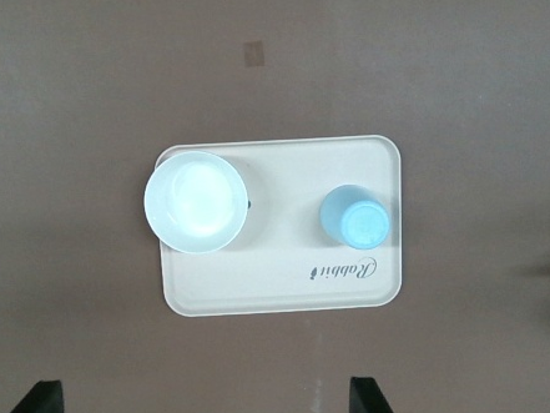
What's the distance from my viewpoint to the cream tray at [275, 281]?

62.7 centimeters

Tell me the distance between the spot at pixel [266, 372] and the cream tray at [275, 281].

12.5 centimeters

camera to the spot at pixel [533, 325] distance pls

66.6 centimeters

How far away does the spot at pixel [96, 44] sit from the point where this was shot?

56.9 centimeters

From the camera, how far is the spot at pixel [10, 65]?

56.3 centimeters

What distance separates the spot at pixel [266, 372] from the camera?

64.3 centimeters

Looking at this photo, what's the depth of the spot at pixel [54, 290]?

60.4 centimeters

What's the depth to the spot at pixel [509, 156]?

63.2 centimeters

